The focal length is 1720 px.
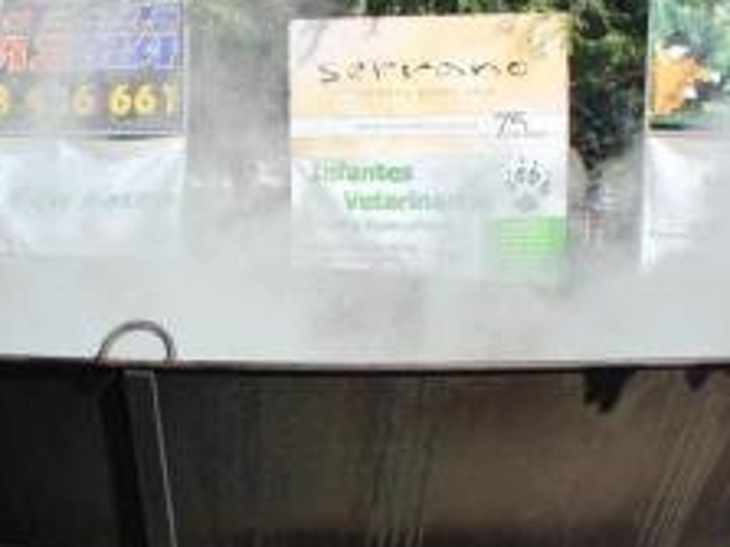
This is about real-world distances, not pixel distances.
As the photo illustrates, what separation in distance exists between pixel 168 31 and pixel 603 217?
14.9 ft

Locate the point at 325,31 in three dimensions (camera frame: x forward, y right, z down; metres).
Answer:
(11.86, -0.28, -1.65)

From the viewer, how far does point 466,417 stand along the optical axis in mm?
3575

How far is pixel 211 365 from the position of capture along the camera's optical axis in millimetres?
3446

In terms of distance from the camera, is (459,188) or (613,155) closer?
(459,188)

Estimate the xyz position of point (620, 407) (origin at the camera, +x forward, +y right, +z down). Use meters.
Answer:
(3.64, 0.52, 0.28)

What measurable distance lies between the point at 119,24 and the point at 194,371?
26.8 ft

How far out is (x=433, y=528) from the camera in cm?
371

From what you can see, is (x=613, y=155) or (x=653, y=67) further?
(x=613, y=155)

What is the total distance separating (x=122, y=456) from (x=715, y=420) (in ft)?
4.10

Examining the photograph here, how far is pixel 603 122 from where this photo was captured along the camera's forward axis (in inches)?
655

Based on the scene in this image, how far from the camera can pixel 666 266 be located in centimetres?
650

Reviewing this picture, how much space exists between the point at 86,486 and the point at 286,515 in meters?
0.44

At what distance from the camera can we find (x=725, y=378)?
3.68m

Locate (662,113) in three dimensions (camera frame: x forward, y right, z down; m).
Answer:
(11.87, 1.96, -1.06)

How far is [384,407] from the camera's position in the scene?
354 cm

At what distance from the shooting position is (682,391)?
366 centimetres

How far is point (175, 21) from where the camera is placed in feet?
36.2

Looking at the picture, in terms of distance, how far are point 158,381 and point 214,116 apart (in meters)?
9.85

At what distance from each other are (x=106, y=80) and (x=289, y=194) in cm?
156
